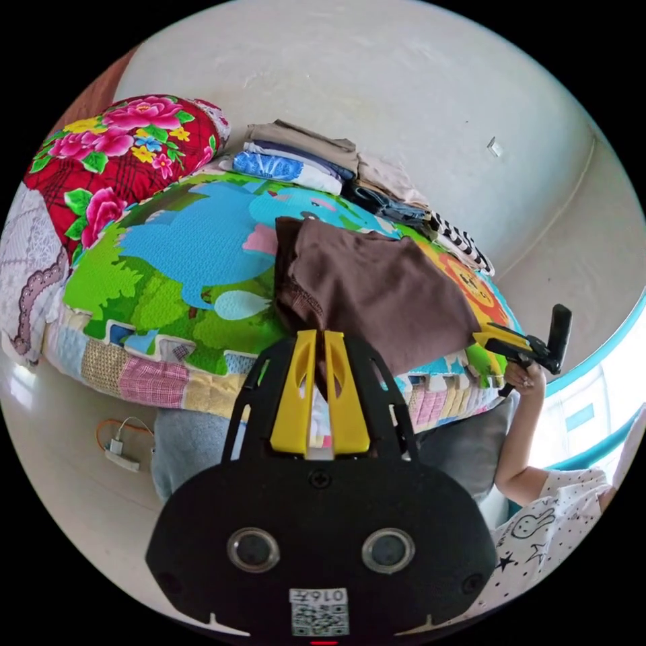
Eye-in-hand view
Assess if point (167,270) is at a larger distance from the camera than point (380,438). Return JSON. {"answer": true}
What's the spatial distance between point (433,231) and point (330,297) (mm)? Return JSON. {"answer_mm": 939}
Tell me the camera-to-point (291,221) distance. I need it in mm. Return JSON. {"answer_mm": 332}
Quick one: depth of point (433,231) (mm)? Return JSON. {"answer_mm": 834}
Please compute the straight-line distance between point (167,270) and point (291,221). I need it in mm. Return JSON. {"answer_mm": 243}
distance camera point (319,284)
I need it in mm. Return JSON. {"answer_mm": 268}
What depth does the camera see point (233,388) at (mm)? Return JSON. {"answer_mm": 220}
